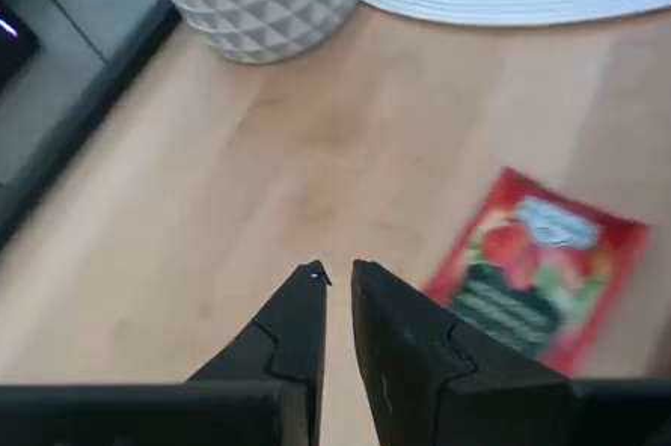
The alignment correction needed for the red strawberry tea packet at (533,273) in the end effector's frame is 10 cm right and 5 cm down.
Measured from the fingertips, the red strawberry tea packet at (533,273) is 14 cm away.
